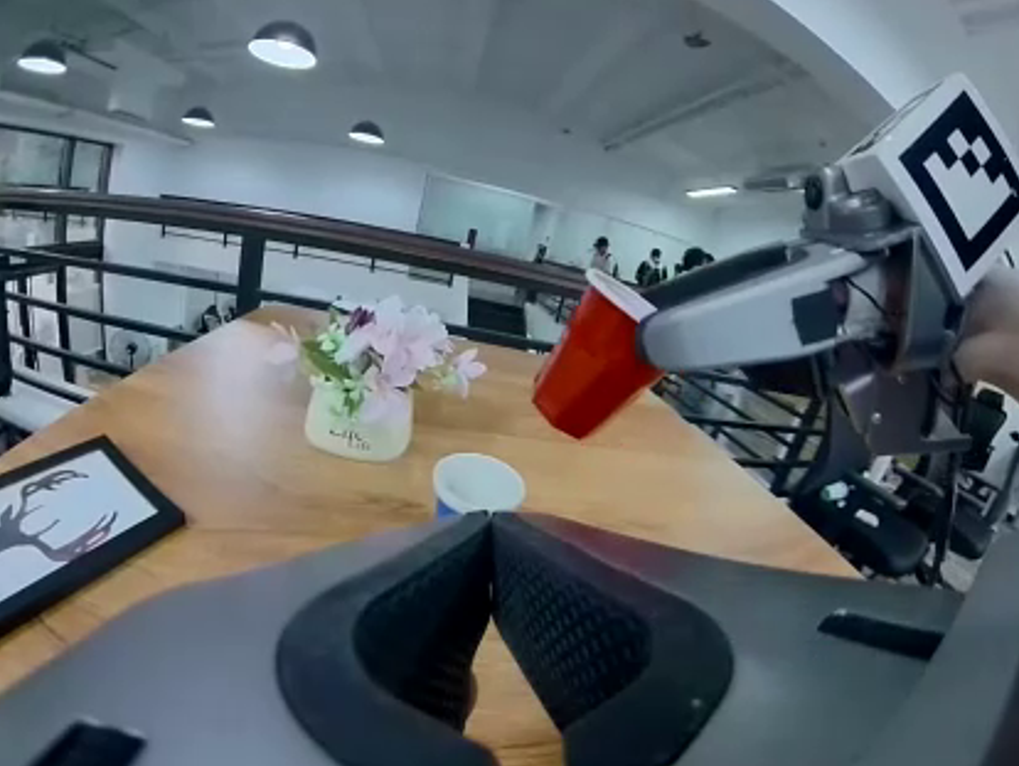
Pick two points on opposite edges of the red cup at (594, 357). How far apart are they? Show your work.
Actual span ≈ 5.0 cm
Edge pixels: (559, 341), (651, 384)
Span in the image = √((651 - 559)² + (384 - 341)²) = 102 px
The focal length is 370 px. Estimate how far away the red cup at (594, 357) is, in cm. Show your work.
Distance from the camera = focal length × actual span / span in the image = 370 × 5.0 / 102 = 18.1 cm
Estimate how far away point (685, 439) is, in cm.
66.2
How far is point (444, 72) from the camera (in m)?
4.321
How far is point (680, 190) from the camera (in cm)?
553.6
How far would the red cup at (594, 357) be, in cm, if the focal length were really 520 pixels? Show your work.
Distance from the camera = focal length × actual span / span in the image = 520 × 5.0 / 102 = 25.5 cm
